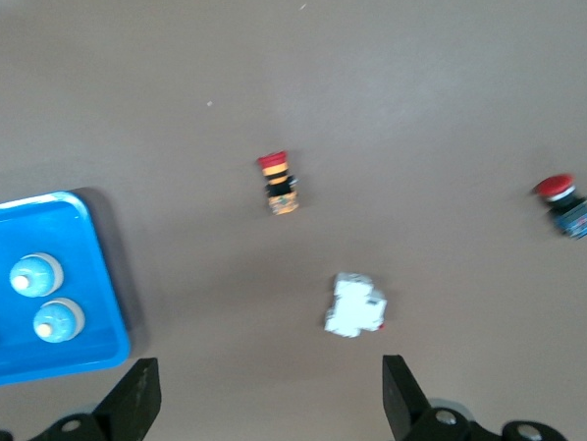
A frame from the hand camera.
What's the camera's distance to point (483, 94) in centimeters? Digits only.

47.3

Could you estimate how far point (188, 138) is from the camera in centimeters? Digits only.

51.1

Check whether the distance from the camera to point (526, 129) exceeds 62 cm. Write 1 for yes and 0 for no.

0

Work out how far point (575, 381) is from the camera's viewpoint. [centimeters] Digits only.

53.5

Find the distance between point (75, 219) and the camera. [centimeters] Digits only.

54.2

